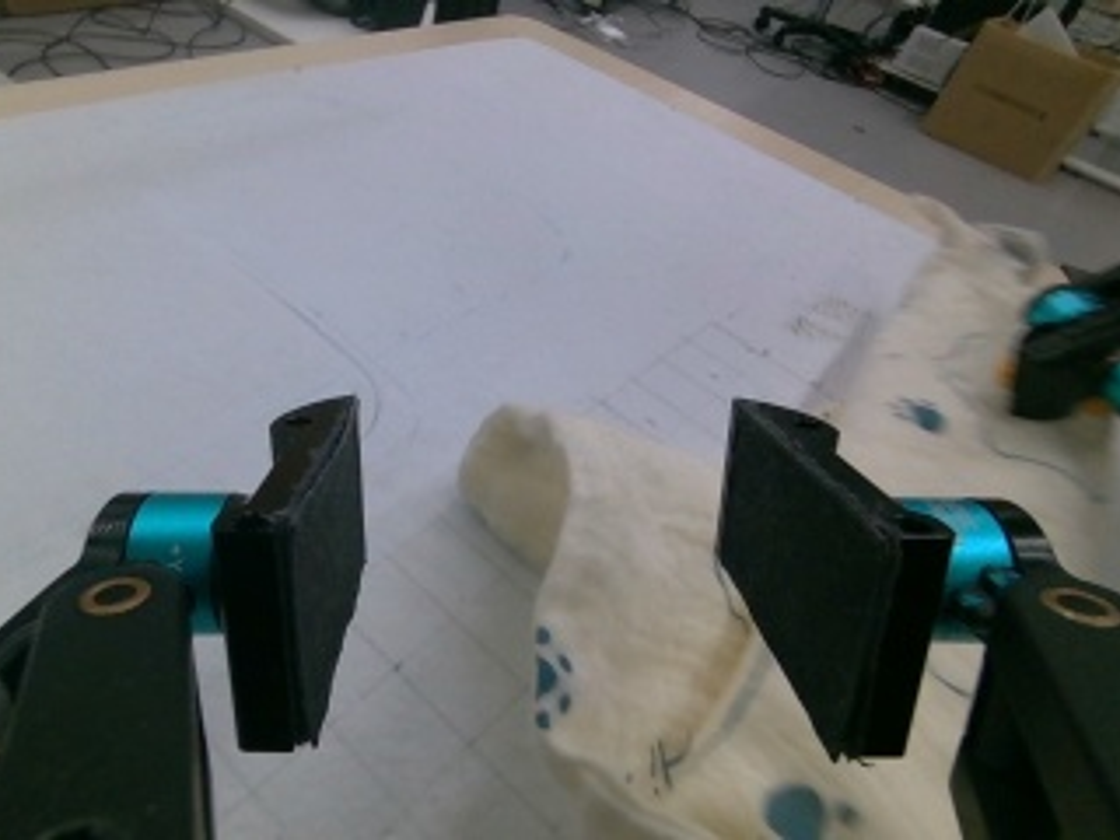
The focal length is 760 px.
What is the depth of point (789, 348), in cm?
30.3
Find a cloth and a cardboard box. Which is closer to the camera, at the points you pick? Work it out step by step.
Cloth: pixel (677, 740), depth ≈ 14.1 cm
Cardboard box: pixel (1023, 99), depth ≈ 246.0 cm
Comparison: 14.1 < 246.0
Closer: cloth
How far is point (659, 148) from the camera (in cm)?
42.8
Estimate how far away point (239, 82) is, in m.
0.383
